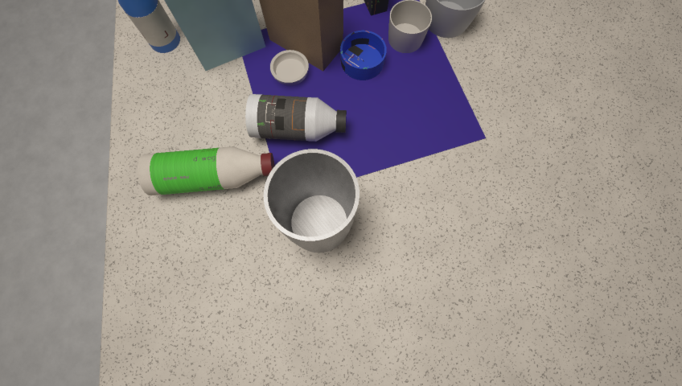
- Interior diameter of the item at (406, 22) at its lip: 58 mm
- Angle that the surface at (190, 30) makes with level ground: 90°
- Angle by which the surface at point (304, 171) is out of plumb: 2°
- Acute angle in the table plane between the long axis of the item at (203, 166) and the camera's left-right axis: 5°
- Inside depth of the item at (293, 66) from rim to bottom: 11 mm
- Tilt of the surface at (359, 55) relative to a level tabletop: 0°
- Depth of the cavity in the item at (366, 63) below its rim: 26 mm
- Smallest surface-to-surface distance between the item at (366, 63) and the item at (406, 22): 17 mm
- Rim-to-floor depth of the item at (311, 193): 131 mm
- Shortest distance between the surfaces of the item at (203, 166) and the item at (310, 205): 40 mm
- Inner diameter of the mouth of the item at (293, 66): 48 mm
